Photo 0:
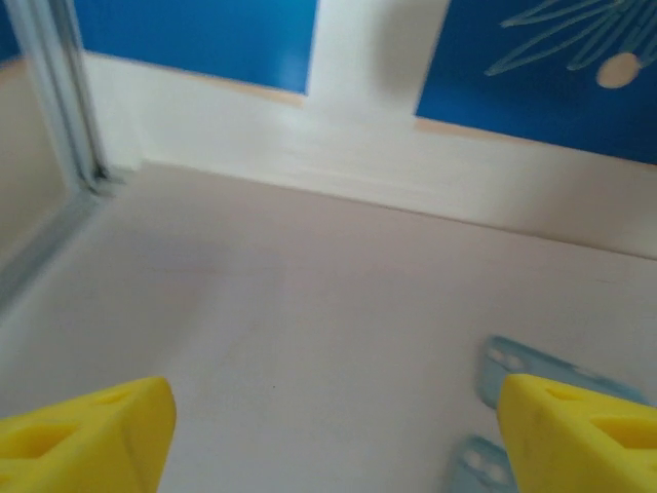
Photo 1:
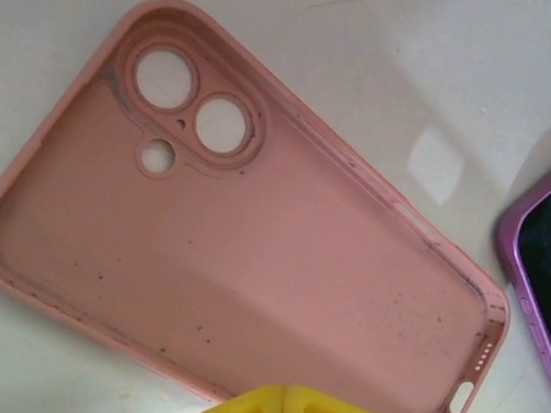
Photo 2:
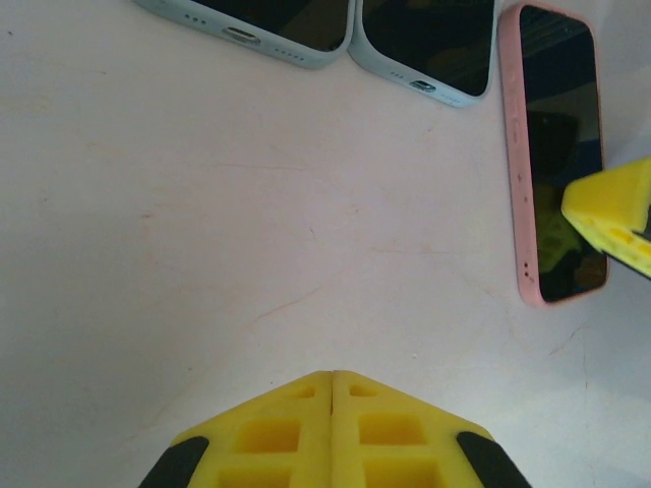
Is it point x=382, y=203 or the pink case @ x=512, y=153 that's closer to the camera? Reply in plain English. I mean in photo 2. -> Measured from the camera, the closer of point x=382, y=203 and the pink case @ x=512, y=153 is point x=382, y=203.
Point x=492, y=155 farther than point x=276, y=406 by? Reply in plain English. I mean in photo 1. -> Along the optical axis, point x=492, y=155 is offset behind point x=276, y=406 by 8.7 centimeters.
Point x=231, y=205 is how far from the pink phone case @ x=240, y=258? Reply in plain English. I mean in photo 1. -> A string stretched from the pink phone case @ x=240, y=258 to point x=231, y=205 would measure 1.4 centimeters.
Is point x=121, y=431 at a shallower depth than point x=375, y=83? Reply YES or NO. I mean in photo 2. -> YES.
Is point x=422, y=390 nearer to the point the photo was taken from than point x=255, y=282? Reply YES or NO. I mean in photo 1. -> NO.
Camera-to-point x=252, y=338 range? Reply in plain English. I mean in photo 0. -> The camera is separated from point x=252, y=338 by 35.6 centimeters.
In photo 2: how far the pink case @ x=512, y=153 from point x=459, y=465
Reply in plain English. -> Point x=459, y=465 lies at a distance from the pink case @ x=512, y=153 of about 17.5 centimeters.
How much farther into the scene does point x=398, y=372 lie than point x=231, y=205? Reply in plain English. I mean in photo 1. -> Compared with point x=231, y=205, point x=398, y=372 is farther from the lens by 2.5 centimeters.
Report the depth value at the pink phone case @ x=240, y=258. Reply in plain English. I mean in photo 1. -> The camera sees the pink phone case @ x=240, y=258 at a depth of 12.4 centimeters.
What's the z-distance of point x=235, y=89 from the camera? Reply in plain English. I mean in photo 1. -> Along the camera's viewing axis, point x=235, y=89 is 12.4 centimeters out.
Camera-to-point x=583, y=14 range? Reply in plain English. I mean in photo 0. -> The z-distance from the camera to point x=583, y=14 is 38.3 centimeters.
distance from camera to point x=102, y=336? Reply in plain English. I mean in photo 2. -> The camera is separated from point x=102, y=336 by 10.4 centimeters.
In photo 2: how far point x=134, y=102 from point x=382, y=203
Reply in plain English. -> Measured in 3D, the distance from point x=134, y=102 to point x=382, y=203 is 9.0 centimeters.
